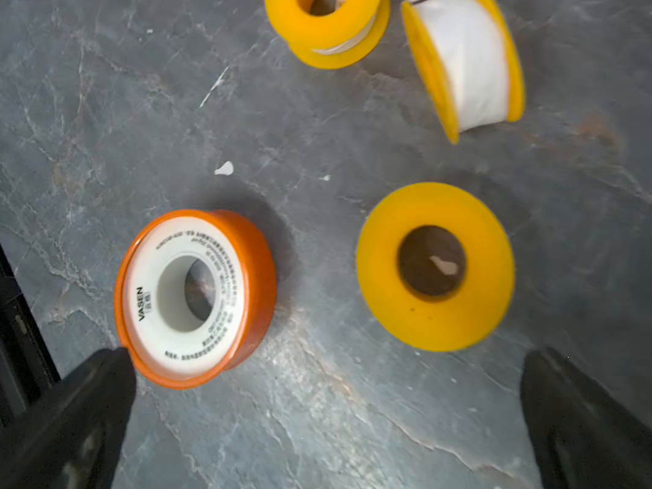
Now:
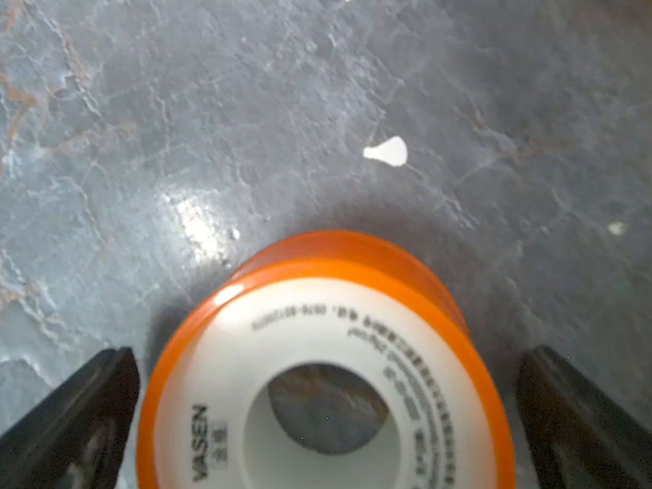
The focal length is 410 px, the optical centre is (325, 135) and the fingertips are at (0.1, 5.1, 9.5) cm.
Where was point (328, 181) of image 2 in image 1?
[201, 189]
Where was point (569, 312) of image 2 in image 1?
[312, 223]
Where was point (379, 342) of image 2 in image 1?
[203, 241]
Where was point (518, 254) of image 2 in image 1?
[286, 201]
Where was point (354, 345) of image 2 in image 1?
[194, 245]
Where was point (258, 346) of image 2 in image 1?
[158, 255]
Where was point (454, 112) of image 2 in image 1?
[250, 143]
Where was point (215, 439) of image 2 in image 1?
[146, 300]
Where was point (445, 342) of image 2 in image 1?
[224, 233]
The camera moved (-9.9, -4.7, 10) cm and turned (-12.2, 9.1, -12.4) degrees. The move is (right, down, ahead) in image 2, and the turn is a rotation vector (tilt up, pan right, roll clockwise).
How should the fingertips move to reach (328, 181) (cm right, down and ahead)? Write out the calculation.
Same point in image 1: (201, 189)
Lens distortion: small
With the camera's turn undone = (201, 189) rotated by (12.2, -9.1, 12.4) degrees = (126, 65)
Disparity in x = 126 - 328 = -202 px
Pixels from centre = 126 - 325 = -199 px
Depth = (focal length * move right - pixels from centre * move ahead) / disparity = (410 * (-9.9) - (-199) * 10) / (-202) = (-4059 - (-1990)) / (-202) = -2069 / (-202) = 10.2 cm
Right of the camera = (x - centre x) * depth / focal length = (328 - 325) * 10.2 / 410 = 0.1 cm
Down from the camera = (y - centre y) * depth / focal length = (181 - 135) * 10.2 / 410 = 1.1 cm
Offset = (right, down, depth) - fingertips = (0.1, 1.1, 10.2) - (0.1, 5.1, 9.5) = (0.0, -4.0, 0.7) cm
Is that point where the fingertips would close? no
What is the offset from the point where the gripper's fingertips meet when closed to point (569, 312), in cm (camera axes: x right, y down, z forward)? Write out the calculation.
Same point in image 1: (312, 223)
Lens distortion: small
With the camera's turn undone = (312, 223) rotated by (12.2, -9.1, 12.4) degrees = (238, 124)
Disparity in x = 238 - 569 = -331 px
Pixels from centre = 238 - 325 = -87 px
Depth = (focal length * move right - pixels from centre * move ahead) / disparity = (410 * (-9.9) - (-87) * 10) / (-331) = (-4059 - (-870)) / (-331) = -3189 / (-331) = 9.6 cm
Right of the camera: about 5.8 cm
Down from the camera: about 3.9 cm
Offset = (right, down, depth) - fingertips = (5.8, 3.9, 9.6) - (0.1, 5.1, 9.5) = (5.7, -1.2, 0.1) cm
Is that point where the fingertips would close? no
